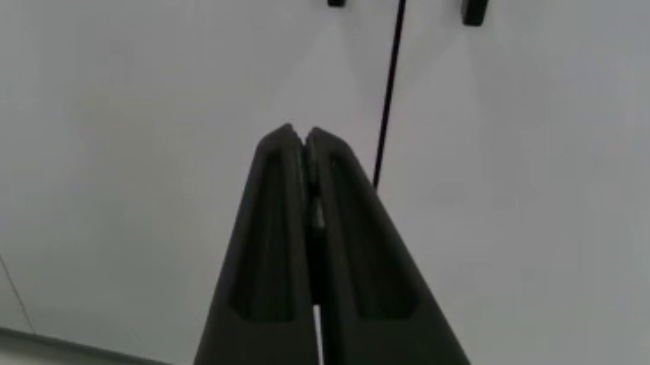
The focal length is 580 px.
I'd like to know which is nearer the camera: the spot at pixel 103,305 or the white cabinet doors @ 142,54. Format: JSON
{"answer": "white cabinet doors @ 142,54"}

I'd like to know which is nearer the camera: the spot at pixel 496,318 or the spot at pixel 548,20. Format: JSON
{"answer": "spot at pixel 548,20"}

I'd like to know which is nearer the camera: the spot at pixel 514,176 or the spot at pixel 588,57. Format: JSON
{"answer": "spot at pixel 588,57"}

Not the pixel distance, the real one: how far is the white cabinet doors @ 142,54 from the spot at pixel 588,57? Use mm. Format: JSON
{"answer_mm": 307}

